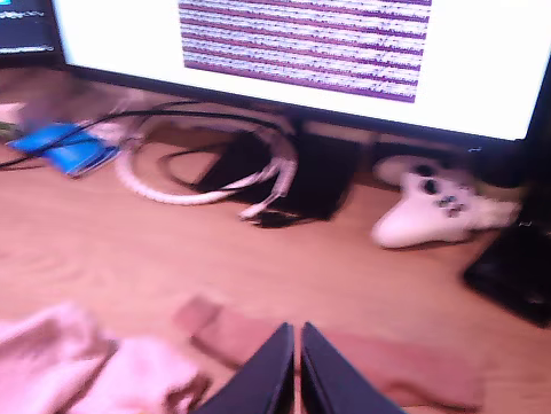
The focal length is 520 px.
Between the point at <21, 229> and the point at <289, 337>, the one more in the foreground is the point at <289, 337>.
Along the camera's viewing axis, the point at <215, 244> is five hundred seventy-two millimetres out.
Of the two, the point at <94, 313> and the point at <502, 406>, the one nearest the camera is the point at <502, 406>.
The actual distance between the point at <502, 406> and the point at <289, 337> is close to three hundred sixty-three millimetres.
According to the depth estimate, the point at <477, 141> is five hundred twenty-two millimetres from the camera.
